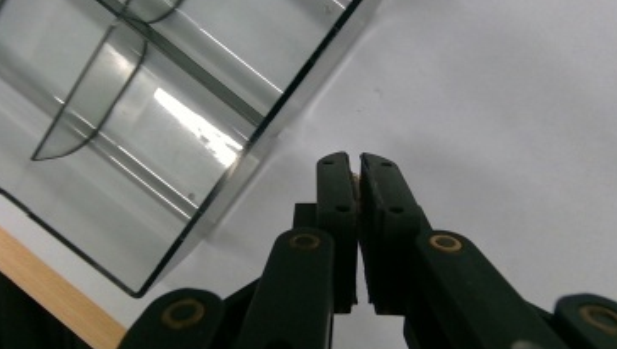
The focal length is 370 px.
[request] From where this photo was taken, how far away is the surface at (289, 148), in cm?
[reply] Roughly 14.3 cm from the viewpoint.
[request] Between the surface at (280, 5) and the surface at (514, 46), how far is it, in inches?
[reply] About 3.3 in, straight-line.
